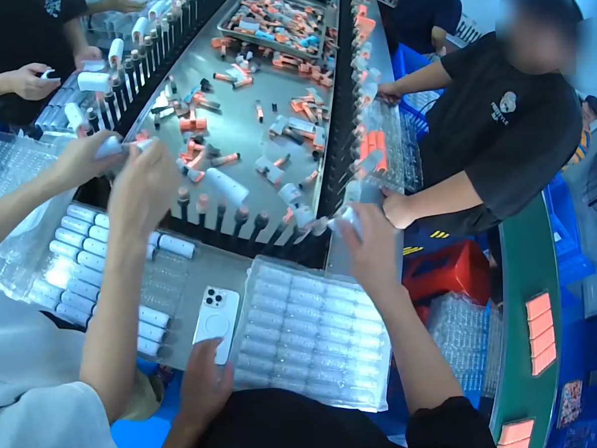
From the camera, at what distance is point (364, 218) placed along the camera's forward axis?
434mm

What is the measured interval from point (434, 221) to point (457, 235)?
0.492 ft

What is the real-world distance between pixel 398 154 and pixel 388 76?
641 millimetres

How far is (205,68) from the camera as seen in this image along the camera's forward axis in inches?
39.44

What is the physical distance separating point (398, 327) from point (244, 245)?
39.8 centimetres

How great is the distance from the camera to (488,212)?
2.820 ft

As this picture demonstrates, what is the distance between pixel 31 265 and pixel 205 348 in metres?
0.458

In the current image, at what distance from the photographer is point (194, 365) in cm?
44.0

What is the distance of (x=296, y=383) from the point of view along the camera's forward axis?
1.888 feet

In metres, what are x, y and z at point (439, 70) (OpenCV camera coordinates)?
(0.558, -0.571, 0.970)

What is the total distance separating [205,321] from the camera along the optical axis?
600 millimetres

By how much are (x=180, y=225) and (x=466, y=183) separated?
0.700 metres

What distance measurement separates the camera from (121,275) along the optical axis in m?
0.310

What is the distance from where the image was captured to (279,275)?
65.2 centimetres

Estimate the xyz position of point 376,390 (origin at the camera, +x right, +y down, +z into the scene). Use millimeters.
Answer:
(192, 361, 606)

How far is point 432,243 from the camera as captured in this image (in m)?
1.080

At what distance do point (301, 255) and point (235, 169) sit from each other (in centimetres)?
28.3

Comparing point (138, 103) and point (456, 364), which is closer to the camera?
point (138, 103)

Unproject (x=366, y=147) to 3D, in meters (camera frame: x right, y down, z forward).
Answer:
(0.216, -0.234, 0.922)
